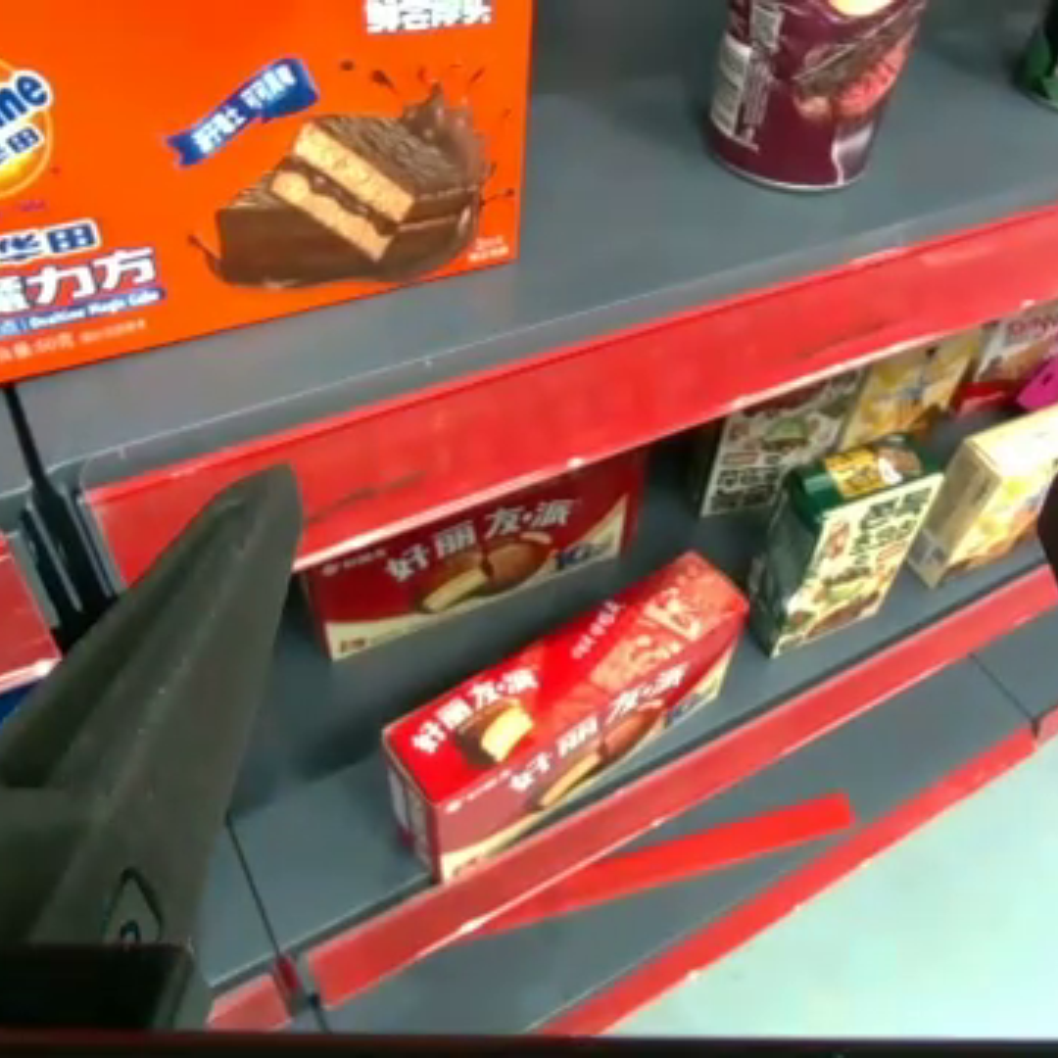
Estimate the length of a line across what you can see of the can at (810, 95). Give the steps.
Real size ≈ 6.3 cm
Endpoints: (715, 95), (886, 95)
Size in pixels = 886 − 715 = 171 px
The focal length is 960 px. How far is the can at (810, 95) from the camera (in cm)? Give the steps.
Depth = focal length × real size / size in pixels = 960 × 6.3 / 171 = 35.4 cm
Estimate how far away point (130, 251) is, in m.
0.258
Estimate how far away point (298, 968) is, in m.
0.587
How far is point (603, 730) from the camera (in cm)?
61.5
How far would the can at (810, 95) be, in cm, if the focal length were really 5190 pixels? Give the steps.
Depth = focal length × real size / size in pixels = 5190 × 6.3 / 171 = 191.2 cm
